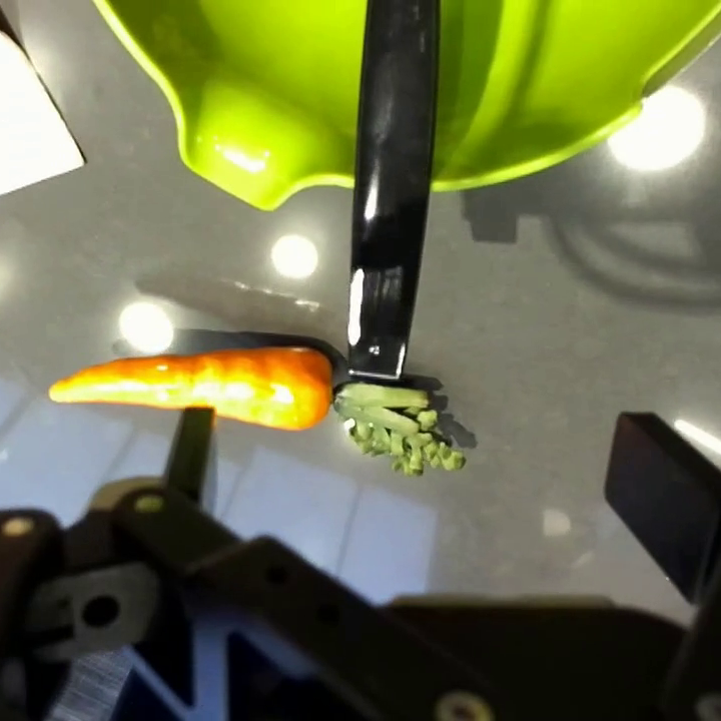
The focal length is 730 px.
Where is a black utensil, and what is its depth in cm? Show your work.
Location: (390, 231)
Edge pixels: (355, 188), (429, 192)
Size in pixels = sqrt((429 - 355)^2 + (192 - 188)^2) = 74 px
True size ≈ 2.0 cm
Distance from the camera = focal length * true size / size in pixels = 730 * 2.0 / 74 = 19.7 cm
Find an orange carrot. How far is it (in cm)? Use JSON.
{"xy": [261, 390], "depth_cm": 34.8}
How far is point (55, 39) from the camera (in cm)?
31.0
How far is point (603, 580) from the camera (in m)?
0.426
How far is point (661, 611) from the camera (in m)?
0.429
